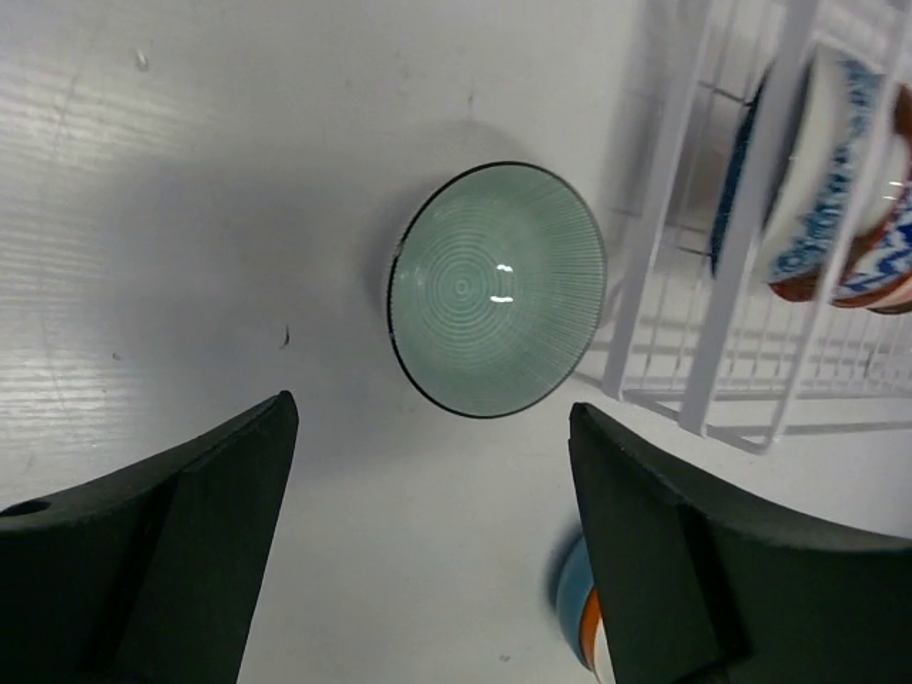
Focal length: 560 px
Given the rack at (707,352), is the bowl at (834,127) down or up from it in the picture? up
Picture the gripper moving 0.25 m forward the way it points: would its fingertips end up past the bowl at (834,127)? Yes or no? yes
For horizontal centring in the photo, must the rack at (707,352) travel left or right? left
